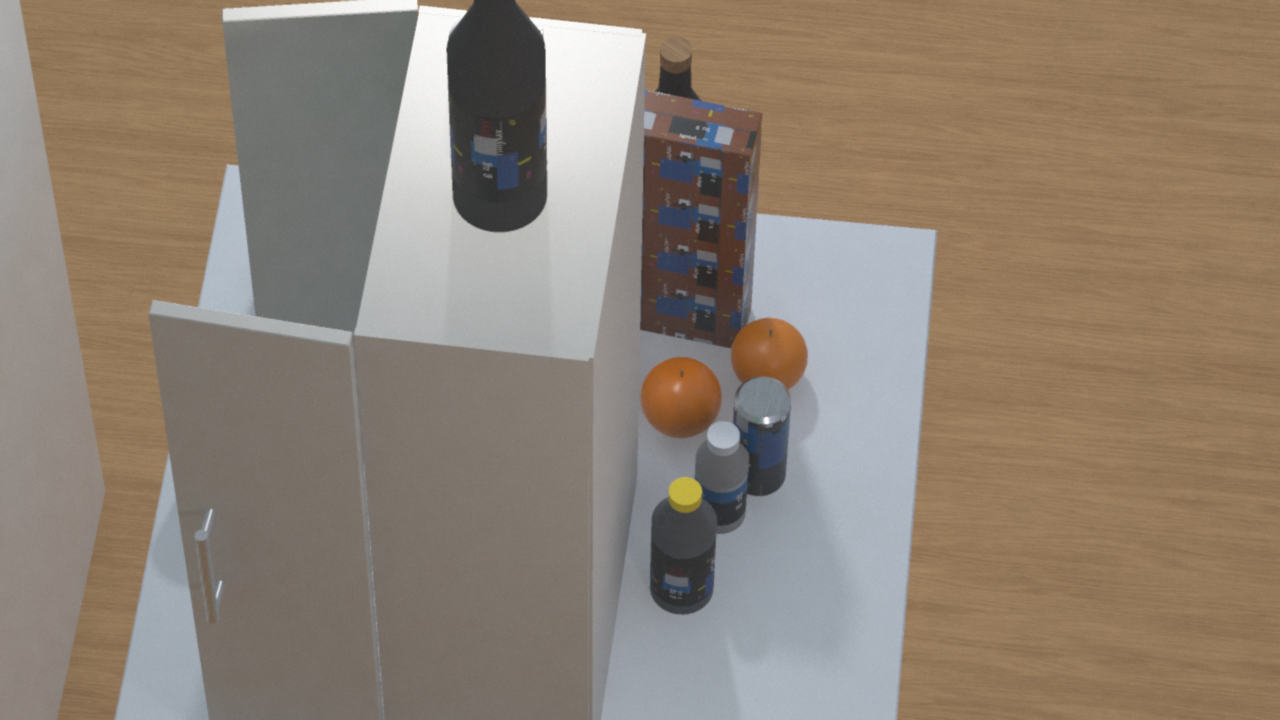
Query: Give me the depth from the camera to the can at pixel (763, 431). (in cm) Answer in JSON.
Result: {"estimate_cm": 391}
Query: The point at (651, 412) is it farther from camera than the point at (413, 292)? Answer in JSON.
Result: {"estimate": true}
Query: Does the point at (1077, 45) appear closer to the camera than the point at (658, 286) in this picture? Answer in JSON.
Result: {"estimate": false}
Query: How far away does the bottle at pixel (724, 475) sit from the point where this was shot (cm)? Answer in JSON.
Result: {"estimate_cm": 391}
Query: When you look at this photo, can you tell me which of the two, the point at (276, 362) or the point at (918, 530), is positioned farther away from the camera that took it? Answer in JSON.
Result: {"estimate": "point at (918, 530)"}
